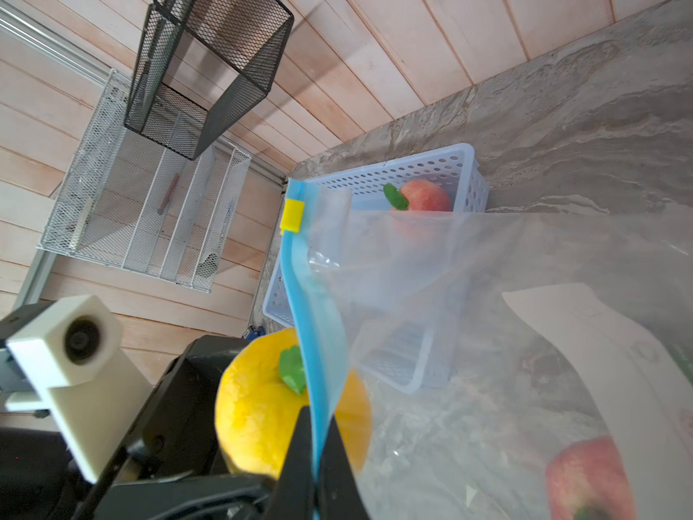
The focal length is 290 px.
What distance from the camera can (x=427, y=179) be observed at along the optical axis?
414 mm

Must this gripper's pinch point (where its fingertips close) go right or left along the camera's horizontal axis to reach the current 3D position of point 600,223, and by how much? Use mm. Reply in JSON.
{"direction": "right", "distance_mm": 248}

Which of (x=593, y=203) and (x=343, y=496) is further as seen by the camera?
(x=593, y=203)

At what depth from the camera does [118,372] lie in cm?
13.9

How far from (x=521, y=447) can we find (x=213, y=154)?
0.750 metres

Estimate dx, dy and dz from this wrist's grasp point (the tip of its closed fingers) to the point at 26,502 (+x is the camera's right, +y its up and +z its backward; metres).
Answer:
(-0.157, -0.068, -0.040)

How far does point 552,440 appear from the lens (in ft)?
0.920

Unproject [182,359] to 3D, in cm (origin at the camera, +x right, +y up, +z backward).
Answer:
(-9.7, -5.5, -16.2)

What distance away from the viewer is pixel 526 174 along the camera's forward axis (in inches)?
14.29

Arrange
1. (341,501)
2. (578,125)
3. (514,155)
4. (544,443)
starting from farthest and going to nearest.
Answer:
1. (514,155)
2. (578,125)
3. (544,443)
4. (341,501)

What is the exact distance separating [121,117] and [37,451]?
2.023ft

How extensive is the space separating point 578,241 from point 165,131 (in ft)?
2.275

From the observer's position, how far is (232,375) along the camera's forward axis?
0.403 ft

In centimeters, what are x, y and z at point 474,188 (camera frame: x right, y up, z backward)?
(14.0, 7.5, -34.0)

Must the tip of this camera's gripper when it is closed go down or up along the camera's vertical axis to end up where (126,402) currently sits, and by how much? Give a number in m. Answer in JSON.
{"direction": "down", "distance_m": 0.019}

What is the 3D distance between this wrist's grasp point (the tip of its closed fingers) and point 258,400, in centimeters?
3.4

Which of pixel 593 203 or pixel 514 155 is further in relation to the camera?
pixel 514 155

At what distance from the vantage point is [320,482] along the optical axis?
65 mm

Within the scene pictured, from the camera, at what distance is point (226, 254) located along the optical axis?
76.0 centimetres

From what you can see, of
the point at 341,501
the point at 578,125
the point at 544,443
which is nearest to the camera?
the point at 341,501

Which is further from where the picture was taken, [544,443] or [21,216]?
[21,216]

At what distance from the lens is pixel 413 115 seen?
21.20 inches

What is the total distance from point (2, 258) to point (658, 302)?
0.944 m

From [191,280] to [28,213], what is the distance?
33.2 centimetres

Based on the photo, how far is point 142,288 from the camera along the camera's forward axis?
63.1cm

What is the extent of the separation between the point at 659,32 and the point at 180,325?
2.926 ft

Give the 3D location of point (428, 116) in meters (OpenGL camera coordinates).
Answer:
(0.135, 0.229, -0.510)
